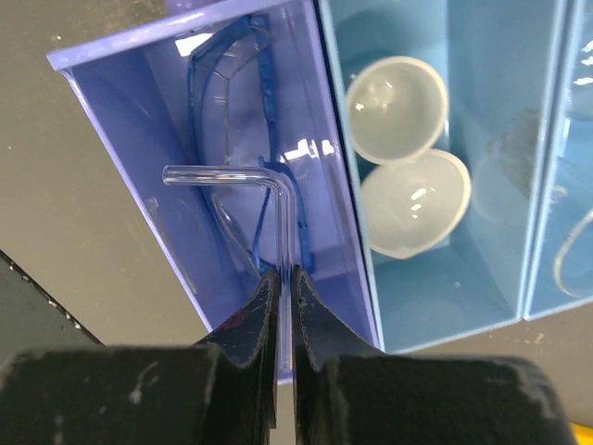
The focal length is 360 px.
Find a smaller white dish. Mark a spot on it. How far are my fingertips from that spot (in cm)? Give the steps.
Where the fingertips would meet: at (287, 275), depth ≈ 14.9 cm
Smaller white dish: at (398, 97), depth ≈ 16.3 cm
Ahead = object depth - fingertip depth = 16.3 - 14.9 = 1.4 cm
Right of the fingertips ≈ 5.0 cm
Down from the fingertips ≈ -7.8 cm
Total distance = sqrt(ahead^2 + right^2 + down^2) = sqrt(1.4^2 + 5.0^2 + (-7.8)^2) = 9.4 cm
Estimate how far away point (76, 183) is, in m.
0.192
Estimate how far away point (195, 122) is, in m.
0.180
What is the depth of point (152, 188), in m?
0.136
